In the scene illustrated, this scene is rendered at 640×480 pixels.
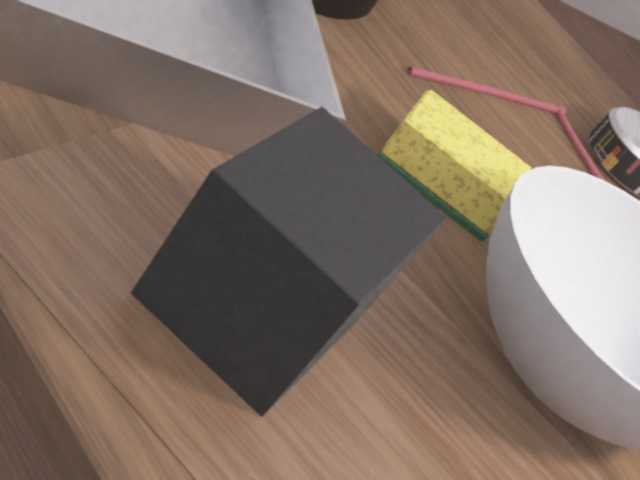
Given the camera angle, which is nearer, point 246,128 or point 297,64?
point 246,128

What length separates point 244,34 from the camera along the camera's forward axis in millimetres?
704

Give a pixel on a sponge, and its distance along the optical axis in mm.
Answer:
(453, 164), 674 mm

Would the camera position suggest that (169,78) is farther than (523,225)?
No

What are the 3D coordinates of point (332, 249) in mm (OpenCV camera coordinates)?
(5, 4, 448)

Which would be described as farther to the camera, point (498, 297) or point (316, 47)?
point (316, 47)

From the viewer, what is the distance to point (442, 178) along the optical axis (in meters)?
0.681

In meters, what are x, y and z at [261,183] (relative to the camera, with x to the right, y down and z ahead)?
(-0.025, -0.024, 0.453)

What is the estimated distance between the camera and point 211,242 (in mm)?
457

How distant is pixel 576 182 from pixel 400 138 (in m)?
0.114

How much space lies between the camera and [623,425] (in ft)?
1.783

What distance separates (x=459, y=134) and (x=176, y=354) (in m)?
0.292

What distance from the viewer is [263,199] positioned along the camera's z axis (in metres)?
0.446

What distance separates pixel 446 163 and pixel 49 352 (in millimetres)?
317

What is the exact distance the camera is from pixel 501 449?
558 millimetres

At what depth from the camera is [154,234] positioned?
1.729 ft

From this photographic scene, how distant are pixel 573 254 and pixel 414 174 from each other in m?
0.114

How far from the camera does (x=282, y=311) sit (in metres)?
0.453
